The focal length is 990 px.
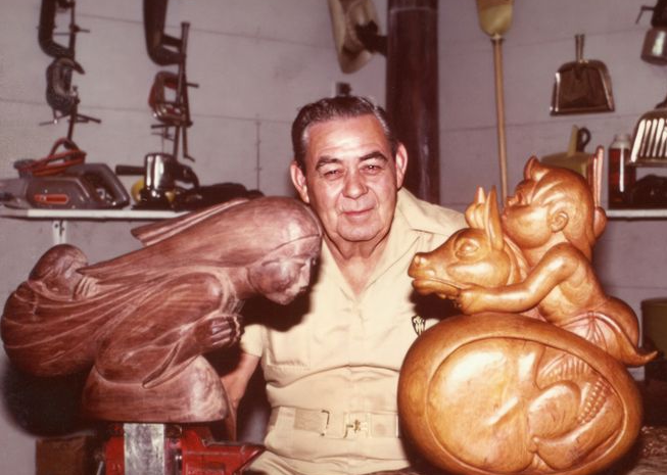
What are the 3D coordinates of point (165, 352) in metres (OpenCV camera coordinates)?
(-0.35, 0.24, 2.09)

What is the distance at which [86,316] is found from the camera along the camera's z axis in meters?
2.13

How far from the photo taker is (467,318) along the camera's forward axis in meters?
2.02

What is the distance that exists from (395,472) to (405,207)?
1.02 metres

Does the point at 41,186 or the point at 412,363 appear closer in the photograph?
the point at 412,363

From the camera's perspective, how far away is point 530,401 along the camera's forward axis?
1.94 metres

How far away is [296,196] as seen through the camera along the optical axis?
4.83 metres

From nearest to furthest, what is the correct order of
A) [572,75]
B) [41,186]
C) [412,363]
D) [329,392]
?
[412,363] → [329,392] → [41,186] → [572,75]

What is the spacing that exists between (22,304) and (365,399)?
1177mm

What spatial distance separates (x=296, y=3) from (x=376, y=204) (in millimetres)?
3345

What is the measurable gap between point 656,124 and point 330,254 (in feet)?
8.13

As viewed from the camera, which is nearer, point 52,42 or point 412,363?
point 412,363

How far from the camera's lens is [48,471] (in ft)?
15.2

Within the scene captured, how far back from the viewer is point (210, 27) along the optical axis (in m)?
5.46

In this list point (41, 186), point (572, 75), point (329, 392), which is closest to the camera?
point (329, 392)

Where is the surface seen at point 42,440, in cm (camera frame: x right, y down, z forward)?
(-137, 96, 469)

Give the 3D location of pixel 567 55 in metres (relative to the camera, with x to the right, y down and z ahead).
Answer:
(1.30, -1.01, 5.49)

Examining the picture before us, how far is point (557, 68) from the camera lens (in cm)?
553

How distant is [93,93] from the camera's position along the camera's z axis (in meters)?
4.98

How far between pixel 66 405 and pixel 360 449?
231cm

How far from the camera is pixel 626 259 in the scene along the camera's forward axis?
5231 mm

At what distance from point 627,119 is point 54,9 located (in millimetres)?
2941

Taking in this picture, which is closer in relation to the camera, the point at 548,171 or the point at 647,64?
the point at 548,171
